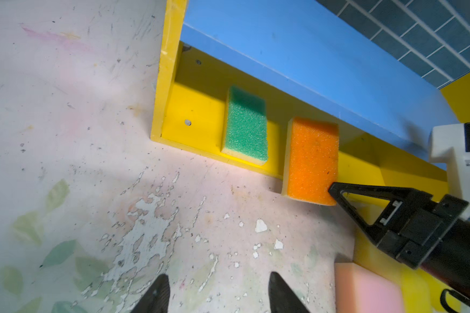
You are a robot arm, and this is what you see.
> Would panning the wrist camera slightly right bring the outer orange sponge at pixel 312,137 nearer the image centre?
Yes
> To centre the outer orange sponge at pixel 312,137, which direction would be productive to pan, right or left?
Right
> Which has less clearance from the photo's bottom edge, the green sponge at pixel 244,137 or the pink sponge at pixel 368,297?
The pink sponge
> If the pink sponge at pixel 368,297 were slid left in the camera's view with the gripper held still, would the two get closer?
Yes
